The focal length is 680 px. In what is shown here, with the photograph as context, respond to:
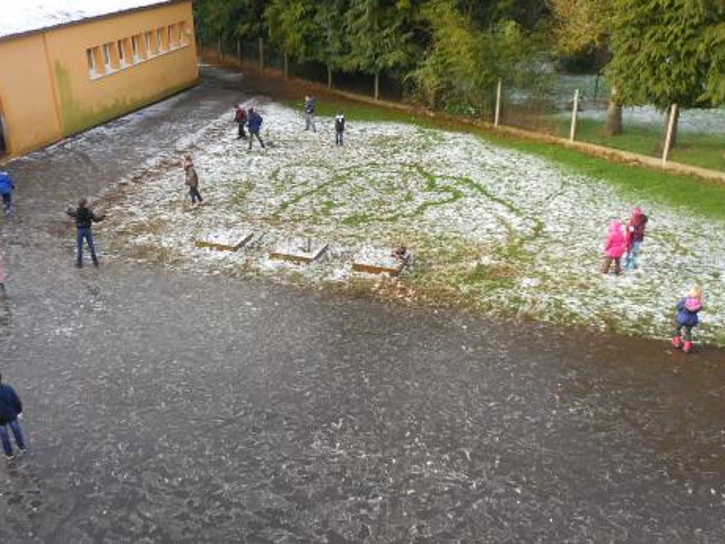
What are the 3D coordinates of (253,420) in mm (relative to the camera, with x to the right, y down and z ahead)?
(-1760, 2407, 11005)

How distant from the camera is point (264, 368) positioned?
12467 millimetres

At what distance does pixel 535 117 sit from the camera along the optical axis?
28388 millimetres

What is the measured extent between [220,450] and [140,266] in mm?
7529

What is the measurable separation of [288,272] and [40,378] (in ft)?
20.5

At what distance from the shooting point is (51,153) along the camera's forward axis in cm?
2518

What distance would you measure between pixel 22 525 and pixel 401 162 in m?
18.5

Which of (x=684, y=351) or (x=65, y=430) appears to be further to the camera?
(x=684, y=351)

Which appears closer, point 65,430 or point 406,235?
point 65,430

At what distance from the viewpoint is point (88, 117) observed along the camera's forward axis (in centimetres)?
2848

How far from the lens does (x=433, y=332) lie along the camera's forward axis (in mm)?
13881

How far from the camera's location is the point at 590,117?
1261 inches

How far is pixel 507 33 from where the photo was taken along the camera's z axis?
2801 centimetres

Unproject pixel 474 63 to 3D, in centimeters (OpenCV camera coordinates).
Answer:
(458, -859, 2853)

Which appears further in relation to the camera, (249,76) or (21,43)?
(249,76)

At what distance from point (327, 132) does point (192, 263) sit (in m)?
13.5

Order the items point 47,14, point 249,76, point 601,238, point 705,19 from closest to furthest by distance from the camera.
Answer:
point 601,238
point 705,19
point 47,14
point 249,76

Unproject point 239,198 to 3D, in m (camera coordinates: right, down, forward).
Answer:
(-3.78, -2.25, 20.90)

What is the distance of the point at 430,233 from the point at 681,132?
16219mm

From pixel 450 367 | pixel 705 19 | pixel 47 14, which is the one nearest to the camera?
pixel 450 367

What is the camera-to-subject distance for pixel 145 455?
10.1m

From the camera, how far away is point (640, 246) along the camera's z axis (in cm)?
1760

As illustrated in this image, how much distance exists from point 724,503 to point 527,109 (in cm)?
2156
